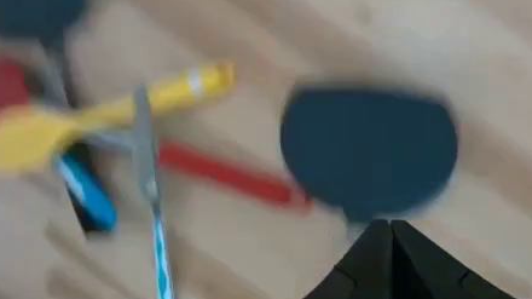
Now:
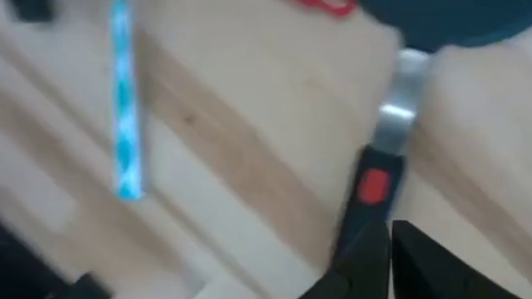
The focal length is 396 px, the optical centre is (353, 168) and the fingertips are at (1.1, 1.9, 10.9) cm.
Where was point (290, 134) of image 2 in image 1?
[281, 292]
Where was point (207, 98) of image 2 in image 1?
[223, 274]
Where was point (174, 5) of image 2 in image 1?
[193, 215]
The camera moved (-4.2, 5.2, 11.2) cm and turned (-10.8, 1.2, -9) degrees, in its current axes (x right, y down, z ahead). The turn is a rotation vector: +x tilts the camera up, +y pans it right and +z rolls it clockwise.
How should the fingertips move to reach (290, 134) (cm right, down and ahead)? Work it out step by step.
Same point in image 1: (281, 292)
Lens distortion: small
Corrected for the turn = (281, 292) rotated by (10.8, -1.2, 9) degrees = (263, 202)
Parallax in y = 202 - 134 = 68 px
Pixels from centre = 202 - 168 = 34 px
Depth = (focal length * move down - pixels from centre * move ahead) / parallax = (396 * 5.2 - 34 * 11.2) / 68 = (2059.2 - 380.8) / 68 = 1678.4 / 68 = 24.7 cm
Right of the camera = (x - centre x) * depth / focal length = (290 - 353) * 24.7 / 396 = -3.9 cm
Down from the camera = (y - centre y) * depth / focal length = (134 - 168) * 24.7 / 396 = -2.1 cm
From the fingertips = (right, down, depth) - fingertips = (-3.9, -2.1, 24.7) - (1.1, 1.9, 10.9) = (-5.0, -4.0, 13.8) cm
Between the fingers? no
